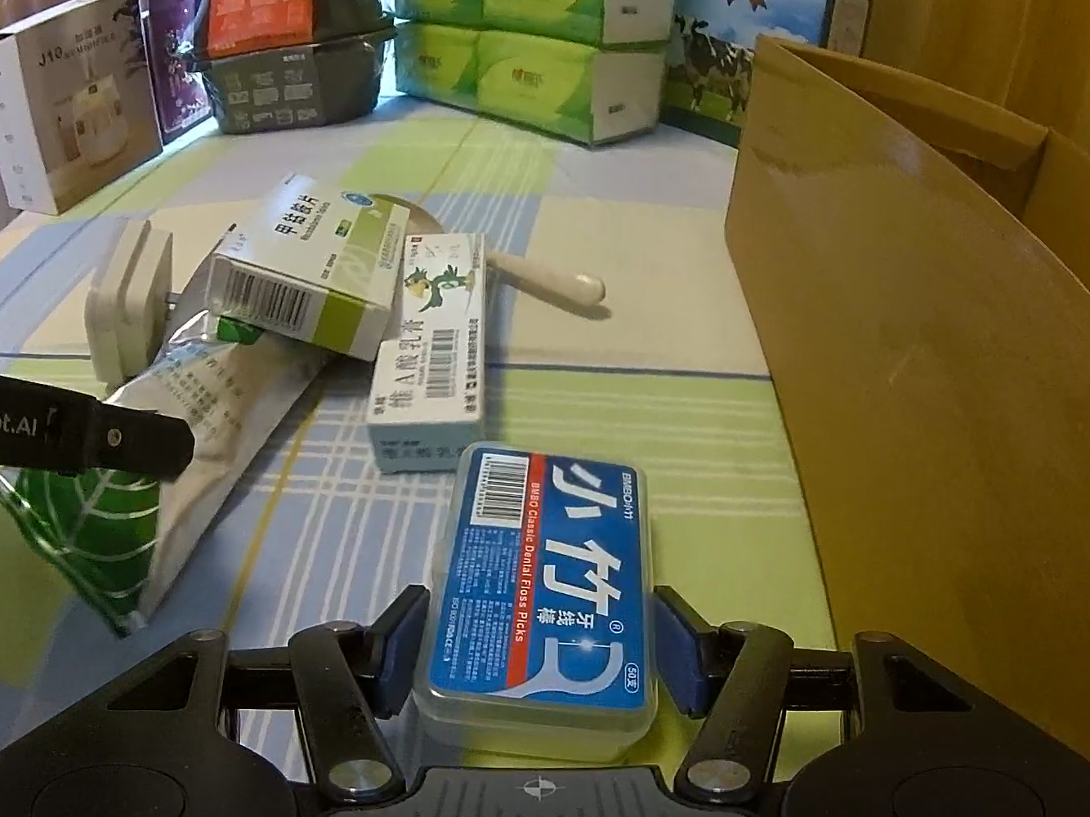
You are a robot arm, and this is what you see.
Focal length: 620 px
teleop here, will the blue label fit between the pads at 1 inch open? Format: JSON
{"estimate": false}
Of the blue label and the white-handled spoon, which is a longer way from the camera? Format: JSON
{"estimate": "white-handled spoon"}
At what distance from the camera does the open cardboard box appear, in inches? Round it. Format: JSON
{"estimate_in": 4}
